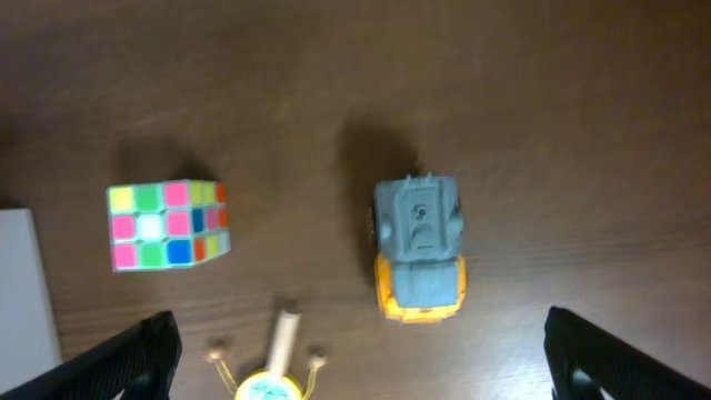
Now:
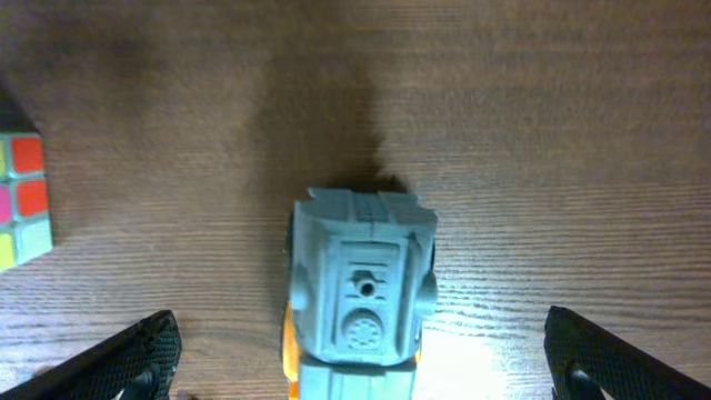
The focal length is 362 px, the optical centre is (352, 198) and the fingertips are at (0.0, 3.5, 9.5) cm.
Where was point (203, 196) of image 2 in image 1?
[314, 206]
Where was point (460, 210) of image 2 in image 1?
[474, 190]
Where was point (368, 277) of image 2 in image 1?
[421, 206]
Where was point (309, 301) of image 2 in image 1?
[392, 229]
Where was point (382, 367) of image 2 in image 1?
[439, 260]
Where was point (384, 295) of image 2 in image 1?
[431, 215]
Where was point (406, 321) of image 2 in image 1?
[446, 229]
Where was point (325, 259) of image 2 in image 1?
[398, 201]
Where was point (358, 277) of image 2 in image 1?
[416, 207]
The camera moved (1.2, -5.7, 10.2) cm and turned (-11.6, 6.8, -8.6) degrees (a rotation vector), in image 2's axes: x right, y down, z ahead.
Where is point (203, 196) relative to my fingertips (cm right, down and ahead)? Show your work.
Match in image 1: (314, 206)
Lens distortion: small
Corrected for the turn = (314, 206) rotated by (11.6, -6.8, 8.6) degrees = (274, 122)
Parallax in y = 122 − 196 = -74 px
Pixels from centre = 122 − 198 = -76 px
Depth = (focal length × move down − pixels from centre × move ahead) / parallax = (362 × (-5.7) − (-76) × 10.2) / (-74) = (-2063.4 − (-775.2)) / (-74) = -1288.2 / (-74) = 17.4 cm
Right of the camera = (x − centre x) × depth / focal length = (203 − 352) × 17.4 / 362 = -7.2 cm
Down from the camera = (y − centre y) × depth / focal length = (196 − 198) × 17.4 / 362 = -0.1 cm
From the fingertips = (right, down, depth) − fingertips = (-7.2, -0.1, 17.4) − (0.0, 3.5, 9.5) = (-7.2, -3.6, 7.9) cm
Between the fingers? no
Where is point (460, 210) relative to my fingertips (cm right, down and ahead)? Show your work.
Match in image 1: (474, 190)
Lens distortion: small
Corrected for the turn = (474, 190) rotated by (11.6, -6.8, 8.6) degrees = (435, 132)
Parallax in y = 132 − 210 = -78 px
Pixels from centre = 132 − 198 = -66 px
Depth = (focal length × move down − pixels from centre × move ahead) / parallax = (362 × (-5.7) − (-66) × 10.2) / (-78) = (-2063.4 − (-673.2)) / (-78) = -1390.2 / (-78) = 17.8 cm
Right of the camera = (x − centre x) × depth / focal length = (460 − 352) × 17.8 / 362 = 5.3 cm
Down from the camera = (y − centre y) × depth / focal length = (210 − 198) × 17.8 / 362 = 0.6 cm
From the fingertips = (right, down, depth) − fingertips = (5.3, 0.6, 17.8) − (0.0, 3.5, 9.5) = (5.3, -2.9, 8.3) cm
Between the fingers? no
